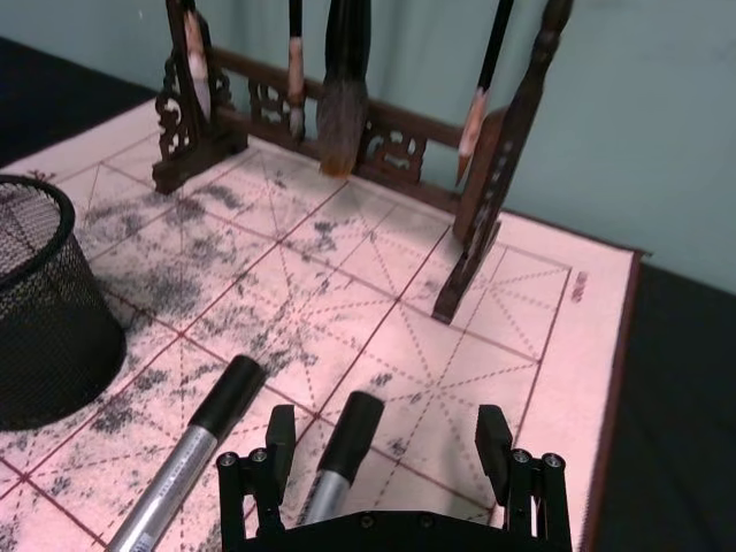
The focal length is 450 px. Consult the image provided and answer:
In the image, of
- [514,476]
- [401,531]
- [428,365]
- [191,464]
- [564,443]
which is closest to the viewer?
[401,531]

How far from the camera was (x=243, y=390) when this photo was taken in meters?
0.244

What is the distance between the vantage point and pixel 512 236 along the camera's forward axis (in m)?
0.379

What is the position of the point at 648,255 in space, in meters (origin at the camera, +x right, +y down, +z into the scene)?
(0.234, -0.018, 0.375)

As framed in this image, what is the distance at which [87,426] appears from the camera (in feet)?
0.774

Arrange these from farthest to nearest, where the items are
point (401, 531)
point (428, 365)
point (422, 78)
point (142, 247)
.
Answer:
point (422, 78), point (142, 247), point (428, 365), point (401, 531)

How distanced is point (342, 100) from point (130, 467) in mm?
231

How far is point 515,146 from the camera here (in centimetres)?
25.7

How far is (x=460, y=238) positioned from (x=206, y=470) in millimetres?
209

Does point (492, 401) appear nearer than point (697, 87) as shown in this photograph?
Yes

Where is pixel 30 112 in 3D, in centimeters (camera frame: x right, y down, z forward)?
(-34.7, -17.0, 45.8)

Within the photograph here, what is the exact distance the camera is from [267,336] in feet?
0.942

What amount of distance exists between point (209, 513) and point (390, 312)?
159mm

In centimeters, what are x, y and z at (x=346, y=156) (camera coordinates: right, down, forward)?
(-1.5, -8.0, 29.8)

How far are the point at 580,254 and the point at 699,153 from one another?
0.350ft

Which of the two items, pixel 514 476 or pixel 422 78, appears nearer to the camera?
pixel 514 476

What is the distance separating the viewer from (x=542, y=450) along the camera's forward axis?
0.798 feet

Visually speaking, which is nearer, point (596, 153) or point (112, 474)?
point (112, 474)

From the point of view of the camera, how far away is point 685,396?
27.1cm

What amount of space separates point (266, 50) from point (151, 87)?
6.37 inches

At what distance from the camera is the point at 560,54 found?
326 millimetres

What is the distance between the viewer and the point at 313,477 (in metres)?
0.227

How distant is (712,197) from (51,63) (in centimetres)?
68.4
